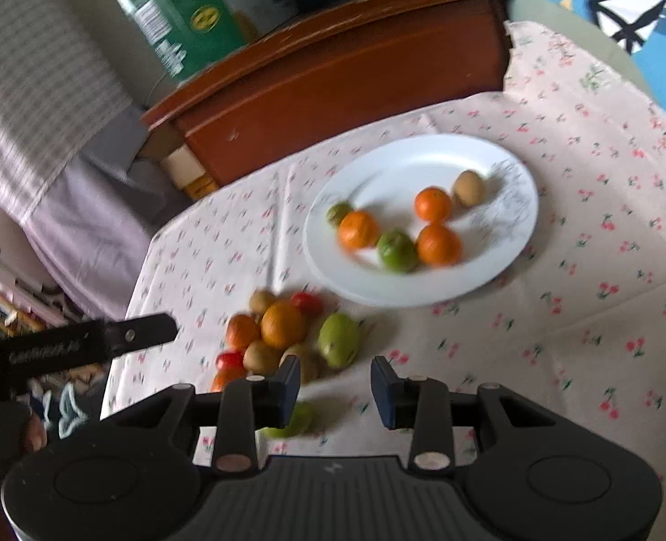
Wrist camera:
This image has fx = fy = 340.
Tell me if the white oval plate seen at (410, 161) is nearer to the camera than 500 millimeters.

yes

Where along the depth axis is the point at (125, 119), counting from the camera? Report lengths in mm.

552 millimeters

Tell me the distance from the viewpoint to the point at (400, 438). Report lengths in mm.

174 millimeters

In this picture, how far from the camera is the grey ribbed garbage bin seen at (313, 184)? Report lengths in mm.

I can't spot any grey ribbed garbage bin.

